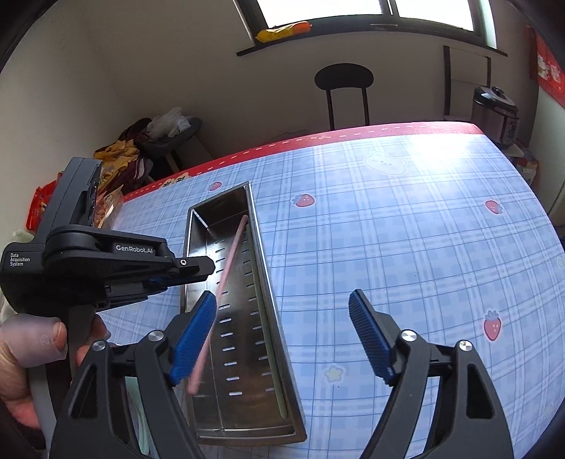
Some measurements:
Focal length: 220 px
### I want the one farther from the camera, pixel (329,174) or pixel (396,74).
pixel (396,74)

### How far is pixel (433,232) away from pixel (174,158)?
117.8 cm

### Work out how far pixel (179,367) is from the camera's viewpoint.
6.4 cm

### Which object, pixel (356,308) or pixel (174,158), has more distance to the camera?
pixel (174,158)

